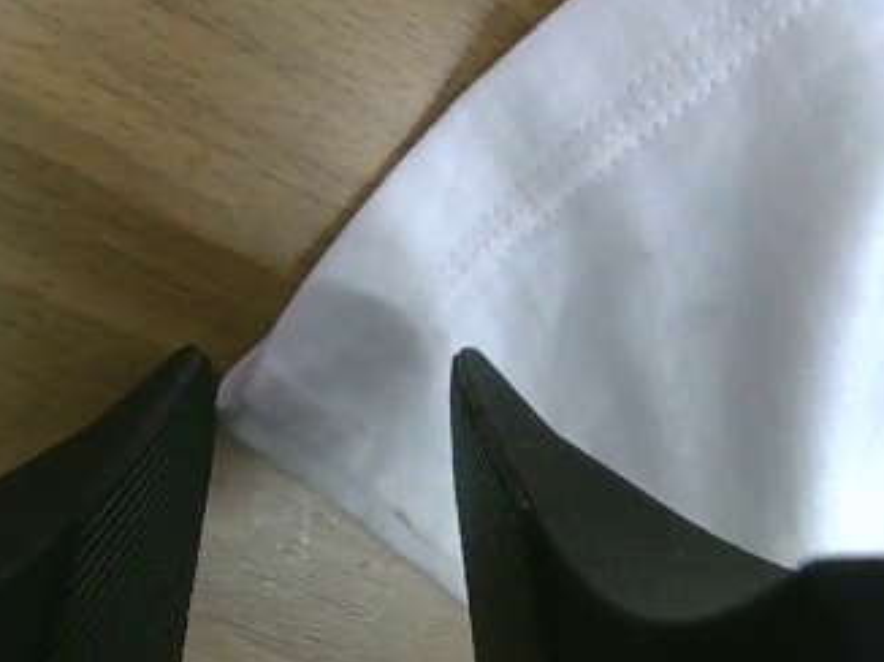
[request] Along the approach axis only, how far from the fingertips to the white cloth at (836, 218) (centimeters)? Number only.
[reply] 1.2
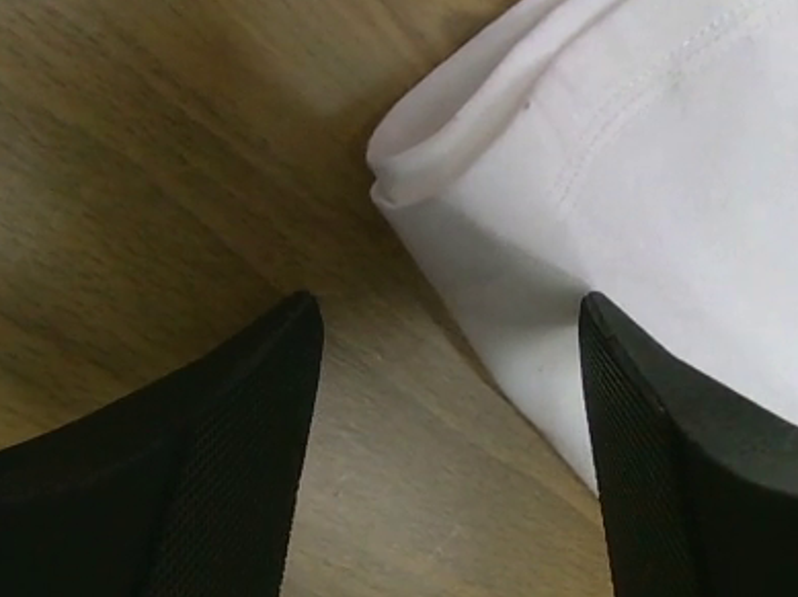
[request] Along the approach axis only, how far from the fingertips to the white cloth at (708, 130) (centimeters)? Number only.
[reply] 4.3
